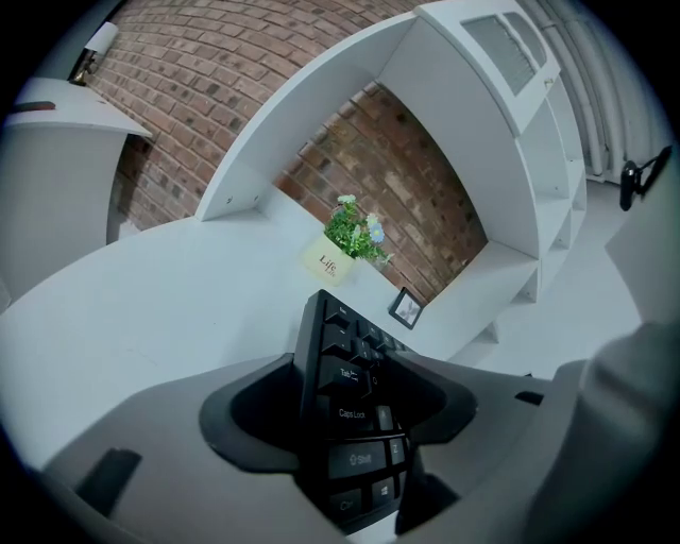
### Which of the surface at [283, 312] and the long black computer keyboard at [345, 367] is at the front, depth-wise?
From the camera's viewpoint, the closer of the surface at [283, 312] and the long black computer keyboard at [345, 367] is the long black computer keyboard at [345, 367].

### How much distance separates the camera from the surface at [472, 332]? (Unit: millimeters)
Measured from the camera, the surface at [472, 332] is 414 millimetres away.

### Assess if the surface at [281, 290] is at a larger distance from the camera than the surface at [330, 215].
No

